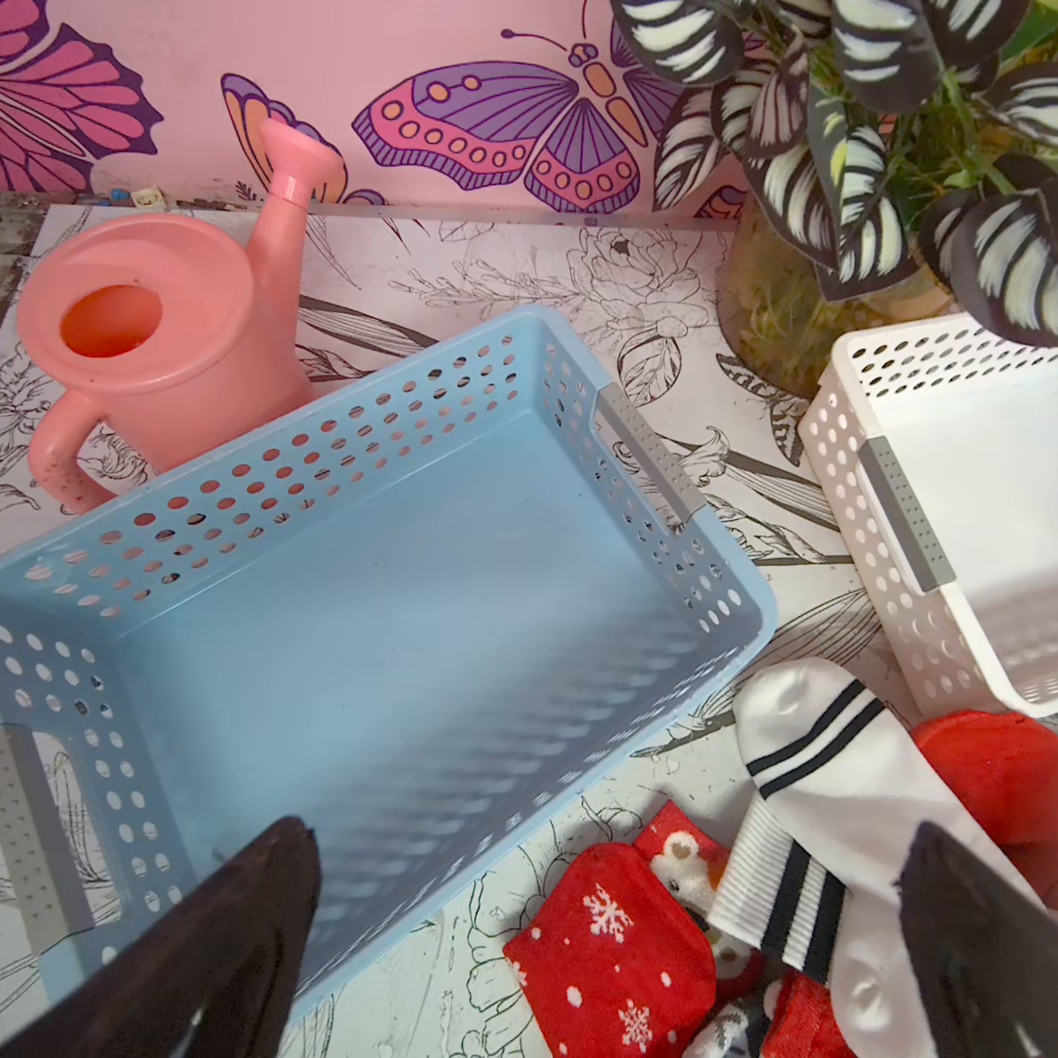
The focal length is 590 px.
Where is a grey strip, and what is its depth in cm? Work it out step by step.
Location: (882, 475)
Edge pixels: (866, 440), (939, 584)
Size in the image = √((939 - 866)² + (584 - 440)²) = 161 px
Actual size ≈ 7.8 cm
Depth = focal length × actual size / size in the image = 590 × 7.8 / 161 = 28.6 cm
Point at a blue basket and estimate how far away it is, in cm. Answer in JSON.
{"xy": [388, 619], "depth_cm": 33.5}
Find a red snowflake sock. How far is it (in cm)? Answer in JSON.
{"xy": [612, 960], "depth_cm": 26.3}
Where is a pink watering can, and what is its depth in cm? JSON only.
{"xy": [159, 314], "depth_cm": 27.2}
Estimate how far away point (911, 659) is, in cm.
33.8
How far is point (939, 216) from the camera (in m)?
0.237
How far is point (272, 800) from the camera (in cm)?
29.6
